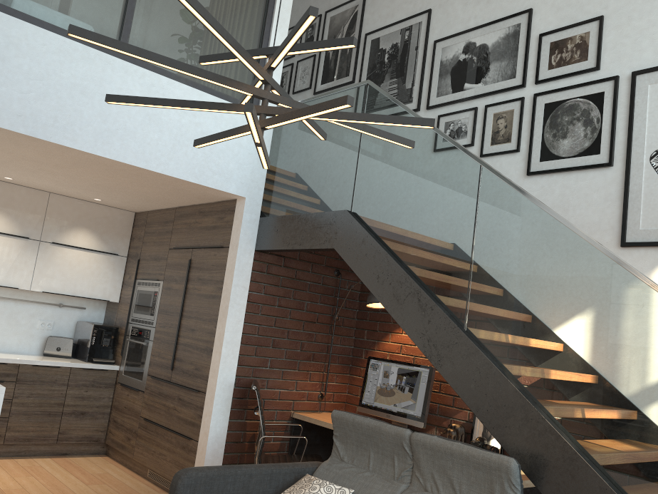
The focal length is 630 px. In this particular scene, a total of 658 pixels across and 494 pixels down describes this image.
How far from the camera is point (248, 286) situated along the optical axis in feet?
16.5

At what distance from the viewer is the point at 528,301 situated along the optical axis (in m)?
3.18

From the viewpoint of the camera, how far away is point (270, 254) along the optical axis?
5169 mm

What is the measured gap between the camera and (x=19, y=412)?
5.61m

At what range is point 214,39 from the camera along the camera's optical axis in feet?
16.1

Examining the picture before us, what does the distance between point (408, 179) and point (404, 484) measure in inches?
70.8

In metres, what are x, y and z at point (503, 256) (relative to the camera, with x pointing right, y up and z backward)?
(0.92, -0.05, -3.34)

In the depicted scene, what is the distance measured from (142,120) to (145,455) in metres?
2.86

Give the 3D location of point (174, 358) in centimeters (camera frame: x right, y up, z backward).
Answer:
(-131, -95, -539)

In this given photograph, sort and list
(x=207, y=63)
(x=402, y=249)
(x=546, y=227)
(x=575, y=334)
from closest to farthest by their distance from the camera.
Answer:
(x=207, y=63) → (x=575, y=334) → (x=546, y=227) → (x=402, y=249)

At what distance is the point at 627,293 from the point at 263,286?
2.96 m

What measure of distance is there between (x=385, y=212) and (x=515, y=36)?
6.70ft

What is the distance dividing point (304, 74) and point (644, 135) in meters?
4.06

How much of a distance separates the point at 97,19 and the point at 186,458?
330 centimetres

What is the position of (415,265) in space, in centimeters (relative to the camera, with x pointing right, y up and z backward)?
(52, -11, -380)

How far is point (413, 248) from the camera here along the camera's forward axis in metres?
3.84

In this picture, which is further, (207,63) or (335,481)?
(335,481)

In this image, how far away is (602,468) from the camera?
276cm

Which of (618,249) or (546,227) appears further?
(618,249)

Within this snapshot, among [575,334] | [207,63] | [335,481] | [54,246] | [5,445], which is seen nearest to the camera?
[207,63]

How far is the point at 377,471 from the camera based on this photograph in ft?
11.5

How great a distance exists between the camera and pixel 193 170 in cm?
472

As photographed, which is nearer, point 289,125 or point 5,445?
point 289,125
